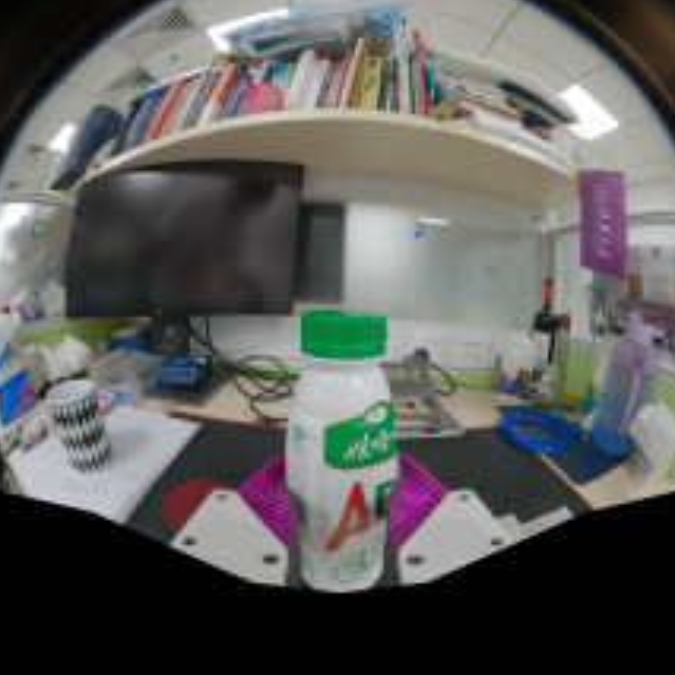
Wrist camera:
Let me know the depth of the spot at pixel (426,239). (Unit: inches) 23.4 inches
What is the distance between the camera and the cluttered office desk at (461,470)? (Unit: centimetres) 30.0 centimetres
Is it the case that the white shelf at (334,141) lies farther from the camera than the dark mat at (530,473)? yes
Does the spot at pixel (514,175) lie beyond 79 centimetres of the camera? no
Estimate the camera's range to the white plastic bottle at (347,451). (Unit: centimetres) 9.6 centimetres
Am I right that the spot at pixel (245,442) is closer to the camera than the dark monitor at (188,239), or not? yes
